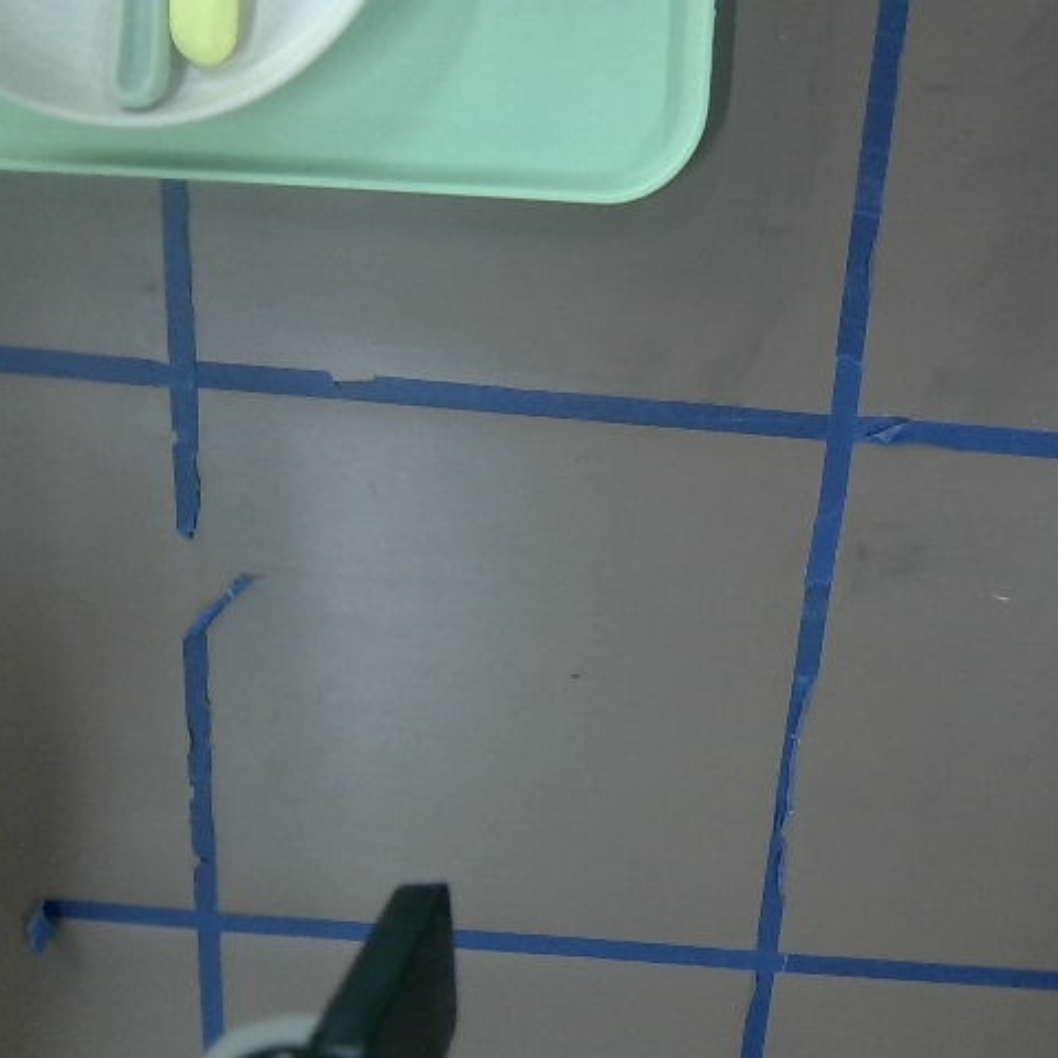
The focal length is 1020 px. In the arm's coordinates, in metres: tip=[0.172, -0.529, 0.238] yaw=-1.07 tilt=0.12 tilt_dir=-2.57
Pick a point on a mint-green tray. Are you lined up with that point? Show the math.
Mint-green tray: pixel (571, 100)
Where the gripper would land: (710, 544)
Error right in the image ≈ -0.046 m
Error up in the image ≈ 0.160 m
Image right, in the arm's axes = (cos(yaw), sin(yaw)) = (cos(-1.07), sin(-1.07)) = (0.480, -0.877)
Image up, in the arm's axes = (-sin(yaw), cos(yaw)) = (0.877, 0.480)
Move = error right × image right + error up × image up = -0.046 × (0.480, -0.877) + 0.160 × (0.877, 0.480) = (0.118, 0.117) m
New position = tip + move = (0.172, -0.529) + (0.118, 0.117) = (0.290, -0.412) m
Length of the move = √(0.118² + 0.117²) = 0.166 m
Lined up (within 0.02 m)? 0.166 ≥ 0.02, so no
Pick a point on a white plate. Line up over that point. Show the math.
White plate: pixel (42, 54)
Where the gripper would land: (710, 544)
Error right in the image ≈ -0.223 m
Error up in the image ≈ 0.178 m
Image right, in the arm's axes = (cos(yaw), sin(yaw)) = (cos(-1.07), sin(-1.07)) = (0.480, -0.877)
Image up, in the arm's axes = (-sin(yaw), cos(yaw)) = (0.877, 0.480)
Move = error right × image right + error up × image up = -0.223 × (0.480, -0.877) + 0.178 × (0.877, 0.480) = (0.049, 0.281) m
New position = tip + move = (0.172, -0.529) + (0.049, 0.281) = (0.221, -0.248) m
Length of the move = √(0.049² + 0.281²) = 0.285 m
Lined up before moving (within 0.02 m)? 0.285 ≥ 0.02, so no
